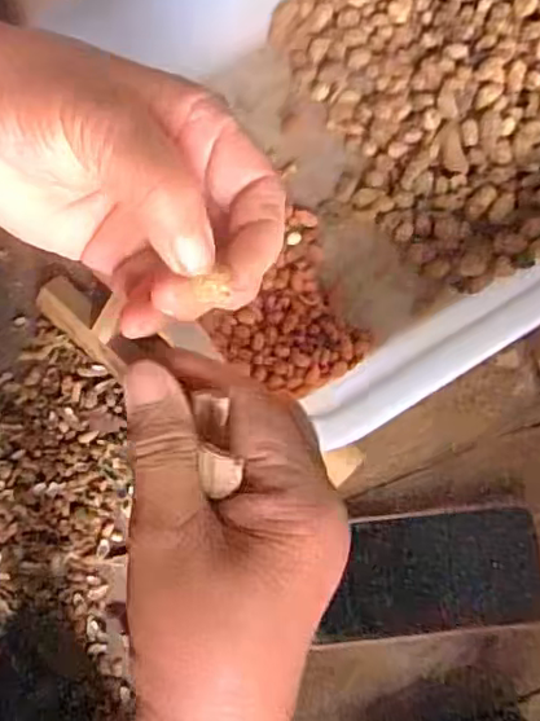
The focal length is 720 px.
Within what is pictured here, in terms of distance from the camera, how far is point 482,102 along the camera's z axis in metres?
0.489

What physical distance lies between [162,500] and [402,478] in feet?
1.034

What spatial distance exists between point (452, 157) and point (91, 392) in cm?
44.1

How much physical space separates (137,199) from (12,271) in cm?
61.2

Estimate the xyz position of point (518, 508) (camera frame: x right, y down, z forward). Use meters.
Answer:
(0.159, 0.099, 0.522)

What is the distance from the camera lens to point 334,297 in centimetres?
47.7

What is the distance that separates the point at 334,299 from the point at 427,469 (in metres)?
0.134

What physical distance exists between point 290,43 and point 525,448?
1.057 feet

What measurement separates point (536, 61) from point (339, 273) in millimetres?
181

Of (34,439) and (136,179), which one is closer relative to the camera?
(136,179)

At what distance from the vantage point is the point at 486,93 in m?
0.486

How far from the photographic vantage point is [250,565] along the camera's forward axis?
213 millimetres

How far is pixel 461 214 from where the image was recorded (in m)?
0.491

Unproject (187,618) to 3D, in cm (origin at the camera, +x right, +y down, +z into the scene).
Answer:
(-2.6, 7.5, 20.9)

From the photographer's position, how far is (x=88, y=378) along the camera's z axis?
769mm

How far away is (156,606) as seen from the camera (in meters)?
0.209

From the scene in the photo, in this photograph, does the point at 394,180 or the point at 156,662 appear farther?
the point at 394,180

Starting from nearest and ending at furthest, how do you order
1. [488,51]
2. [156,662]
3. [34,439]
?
[156,662] < [488,51] < [34,439]

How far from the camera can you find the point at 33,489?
2.401ft

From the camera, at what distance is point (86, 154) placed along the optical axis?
215 millimetres

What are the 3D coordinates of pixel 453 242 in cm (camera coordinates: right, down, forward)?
(11.1, -7.5, 48.9)

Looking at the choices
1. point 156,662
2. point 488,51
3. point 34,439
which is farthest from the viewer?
point 34,439

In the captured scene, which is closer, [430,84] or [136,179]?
[136,179]
